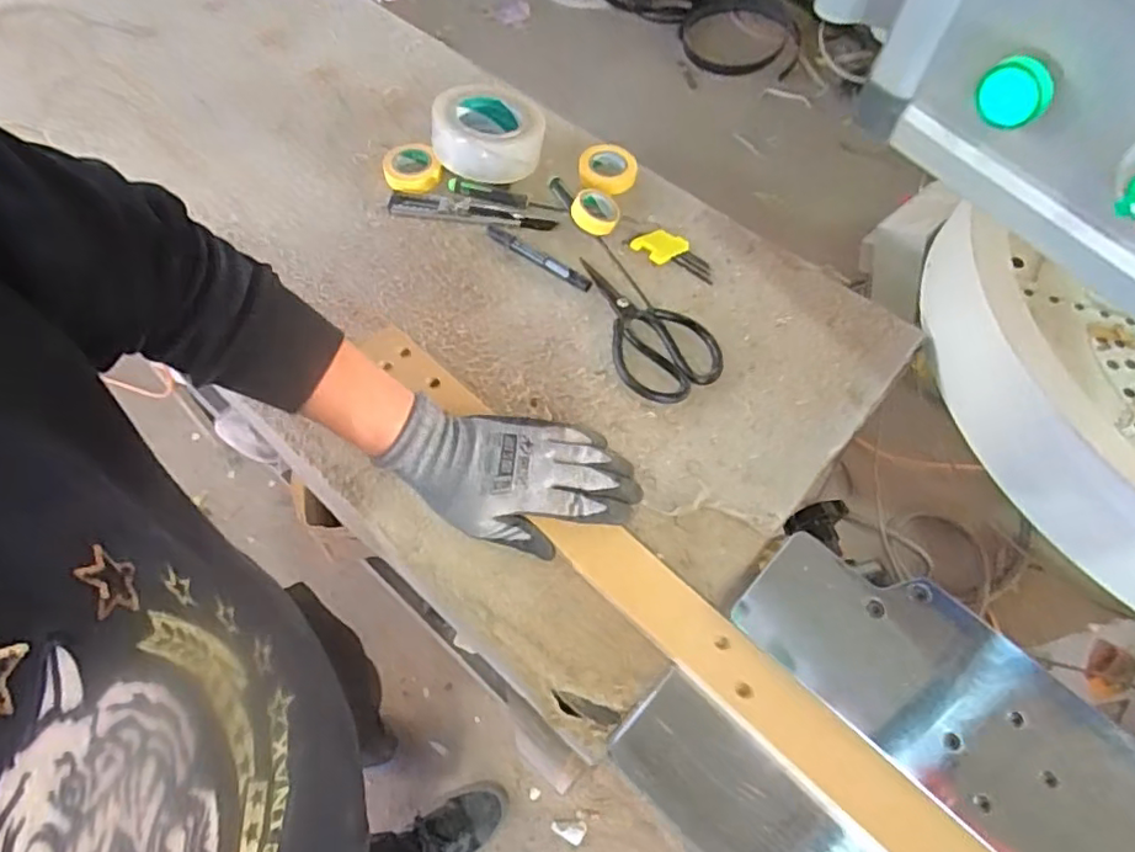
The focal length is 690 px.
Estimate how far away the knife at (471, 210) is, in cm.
75.0
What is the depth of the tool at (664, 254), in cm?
73.3
